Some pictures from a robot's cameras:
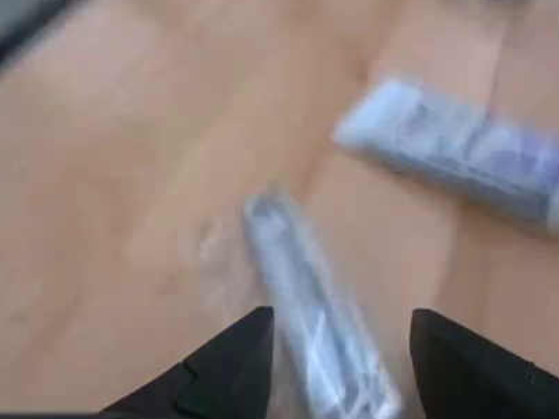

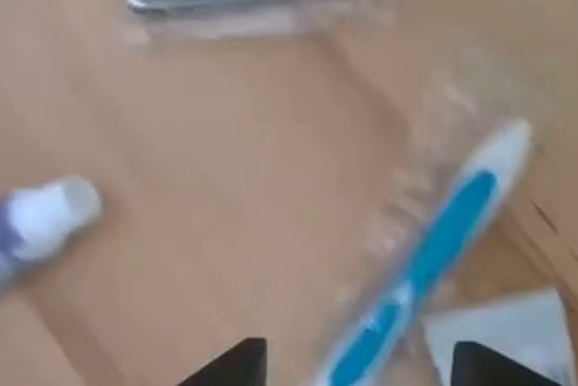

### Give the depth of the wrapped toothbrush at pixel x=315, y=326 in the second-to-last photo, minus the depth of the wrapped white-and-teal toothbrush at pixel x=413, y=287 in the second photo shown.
-0.04 metres

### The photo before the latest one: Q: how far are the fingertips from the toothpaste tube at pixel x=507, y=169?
~0.07 metres

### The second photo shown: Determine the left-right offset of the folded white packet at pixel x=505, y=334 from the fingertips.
right 0.04 metres

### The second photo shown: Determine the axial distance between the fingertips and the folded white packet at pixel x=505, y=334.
~0.04 metres

